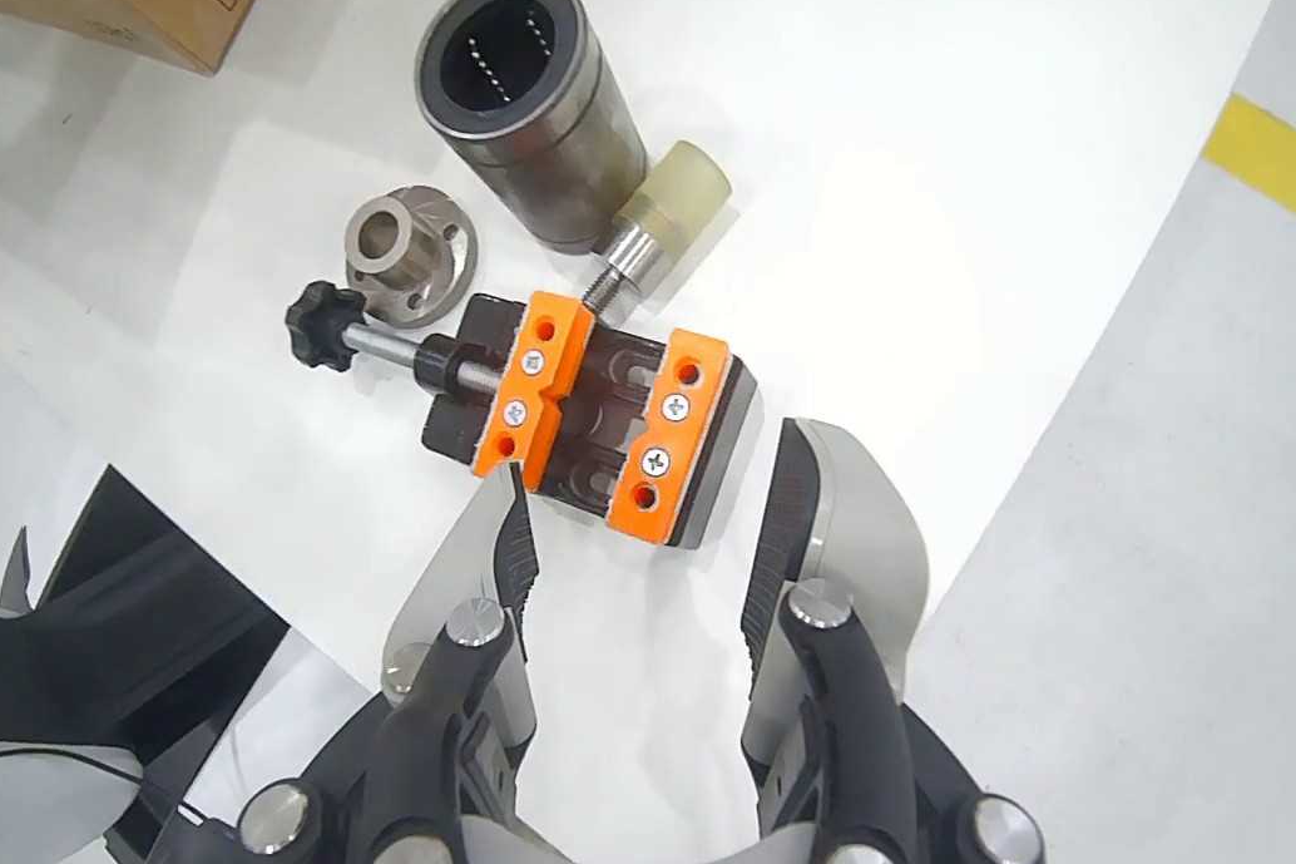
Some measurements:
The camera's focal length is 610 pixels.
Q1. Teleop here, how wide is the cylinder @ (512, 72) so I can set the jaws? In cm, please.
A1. 5

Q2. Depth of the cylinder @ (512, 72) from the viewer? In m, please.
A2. 0.18

